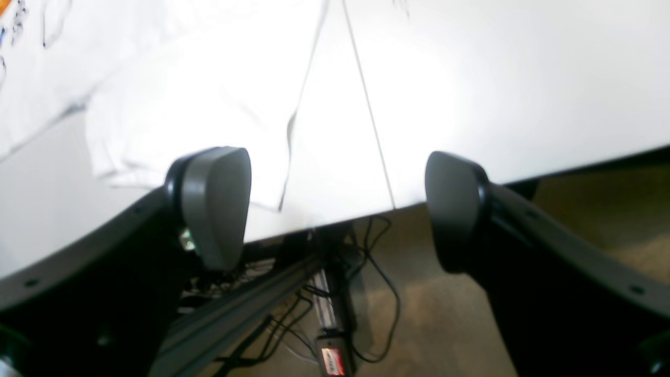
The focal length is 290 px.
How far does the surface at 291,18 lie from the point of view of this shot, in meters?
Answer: 0.196 m
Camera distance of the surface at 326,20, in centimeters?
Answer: 19.0 cm
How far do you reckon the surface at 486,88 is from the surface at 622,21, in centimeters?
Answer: 7.6 cm
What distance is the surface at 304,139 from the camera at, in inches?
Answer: 7.6 in
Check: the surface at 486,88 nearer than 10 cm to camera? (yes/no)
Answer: no
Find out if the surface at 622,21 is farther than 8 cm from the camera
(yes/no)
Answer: yes
